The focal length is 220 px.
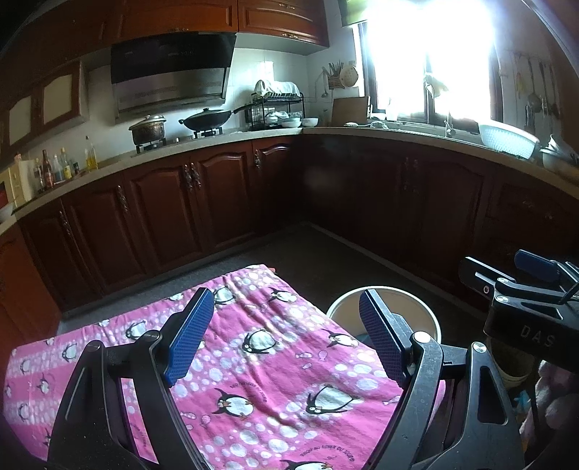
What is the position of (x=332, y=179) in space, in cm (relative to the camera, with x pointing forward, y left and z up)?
(140.8, -30.2, 37.8)

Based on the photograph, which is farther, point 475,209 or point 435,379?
point 475,209

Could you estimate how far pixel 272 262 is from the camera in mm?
1439

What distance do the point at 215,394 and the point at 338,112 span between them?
6.908ft

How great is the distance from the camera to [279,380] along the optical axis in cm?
25.6

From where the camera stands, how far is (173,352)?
0.064m

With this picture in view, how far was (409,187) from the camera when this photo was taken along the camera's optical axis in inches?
38.39

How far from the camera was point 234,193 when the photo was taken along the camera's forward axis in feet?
4.444

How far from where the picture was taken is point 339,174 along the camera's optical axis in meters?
1.347

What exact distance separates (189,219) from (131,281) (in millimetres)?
549

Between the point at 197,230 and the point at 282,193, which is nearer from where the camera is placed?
the point at 197,230

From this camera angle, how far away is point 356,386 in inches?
8.53

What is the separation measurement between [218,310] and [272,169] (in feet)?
4.001

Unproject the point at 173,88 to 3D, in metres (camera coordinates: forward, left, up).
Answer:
(1.248, 0.850, 1.118)

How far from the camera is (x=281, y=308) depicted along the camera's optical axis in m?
0.373

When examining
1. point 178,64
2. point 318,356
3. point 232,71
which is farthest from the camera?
point 232,71

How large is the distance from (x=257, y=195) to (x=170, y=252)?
672 millimetres
